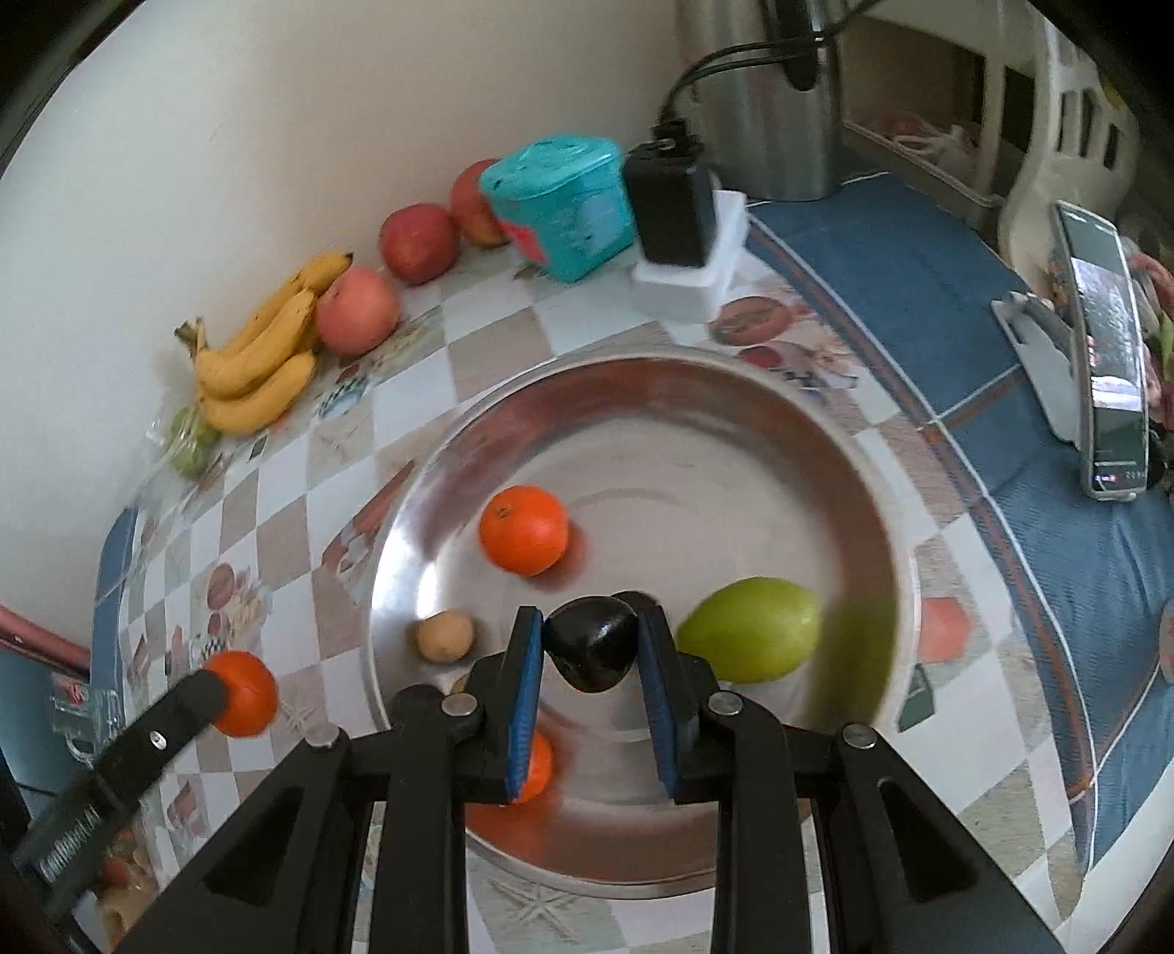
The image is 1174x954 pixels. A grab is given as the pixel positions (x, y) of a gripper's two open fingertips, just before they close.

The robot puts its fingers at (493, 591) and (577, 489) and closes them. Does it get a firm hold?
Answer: Yes

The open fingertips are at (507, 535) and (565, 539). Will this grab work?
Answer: No

